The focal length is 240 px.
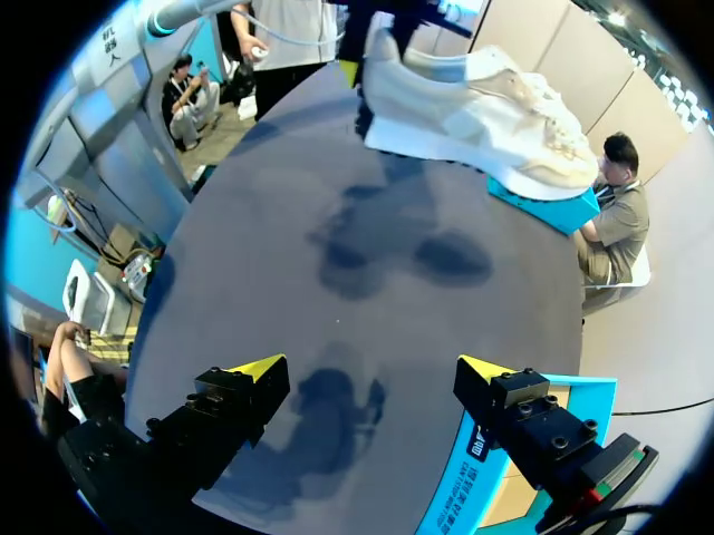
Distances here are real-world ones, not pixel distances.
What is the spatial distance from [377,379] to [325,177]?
0.391 metres

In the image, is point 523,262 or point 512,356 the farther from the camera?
point 523,262

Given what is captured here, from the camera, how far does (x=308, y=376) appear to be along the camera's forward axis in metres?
0.322

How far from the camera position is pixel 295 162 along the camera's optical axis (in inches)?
17.97

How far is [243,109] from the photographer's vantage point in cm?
147.7

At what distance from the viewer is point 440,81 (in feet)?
0.428

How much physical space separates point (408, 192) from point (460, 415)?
43.4 cm

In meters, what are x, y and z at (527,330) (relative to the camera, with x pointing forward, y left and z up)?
(0.389, -0.308, -0.113)

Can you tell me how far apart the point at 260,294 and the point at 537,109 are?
43.1 centimetres

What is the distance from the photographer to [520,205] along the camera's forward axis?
48.7 cm

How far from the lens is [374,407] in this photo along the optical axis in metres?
0.317

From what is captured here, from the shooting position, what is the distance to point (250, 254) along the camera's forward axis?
374 millimetres

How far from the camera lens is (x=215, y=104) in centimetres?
137.6

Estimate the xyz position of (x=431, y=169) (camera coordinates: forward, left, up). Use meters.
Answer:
(0.493, -0.134, 0.240)

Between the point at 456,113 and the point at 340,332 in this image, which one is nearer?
the point at 456,113

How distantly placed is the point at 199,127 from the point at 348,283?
2.376 m

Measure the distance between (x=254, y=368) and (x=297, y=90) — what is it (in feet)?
2.743

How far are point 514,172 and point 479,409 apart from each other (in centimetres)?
20.7

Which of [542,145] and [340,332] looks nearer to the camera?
[542,145]

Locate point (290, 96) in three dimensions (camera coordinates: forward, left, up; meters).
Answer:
(0.560, 0.264, 0.570)

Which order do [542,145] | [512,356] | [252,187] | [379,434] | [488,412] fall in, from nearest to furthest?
[488,412] → [542,145] → [379,434] → [512,356] → [252,187]

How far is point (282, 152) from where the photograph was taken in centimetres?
46.4

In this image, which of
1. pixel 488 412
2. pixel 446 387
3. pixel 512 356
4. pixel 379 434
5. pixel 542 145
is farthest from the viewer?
pixel 512 356
